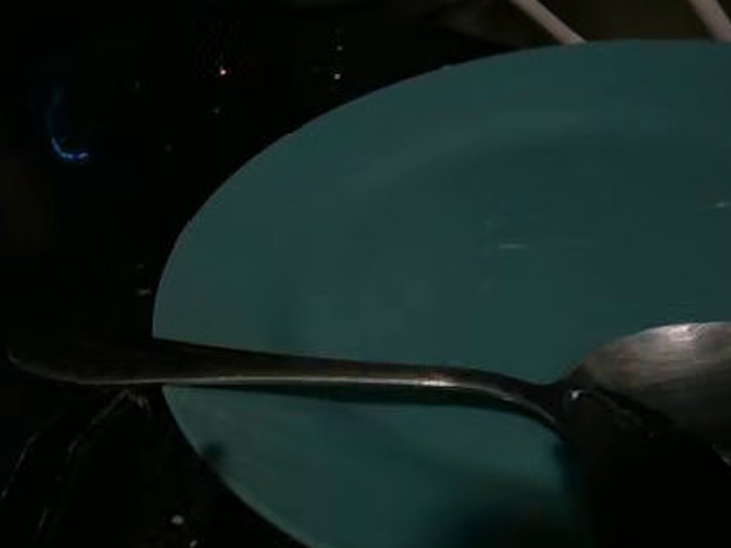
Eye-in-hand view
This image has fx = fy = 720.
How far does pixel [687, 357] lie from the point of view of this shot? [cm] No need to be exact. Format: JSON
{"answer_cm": 13}
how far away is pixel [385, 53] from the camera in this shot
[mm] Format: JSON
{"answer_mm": 367}
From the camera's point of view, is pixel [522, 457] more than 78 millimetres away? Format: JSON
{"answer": true}
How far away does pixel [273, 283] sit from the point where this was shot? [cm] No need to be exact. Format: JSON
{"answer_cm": 18}
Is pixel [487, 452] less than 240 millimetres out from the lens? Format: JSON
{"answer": true}
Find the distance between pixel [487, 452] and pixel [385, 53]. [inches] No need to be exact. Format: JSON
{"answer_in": 11}
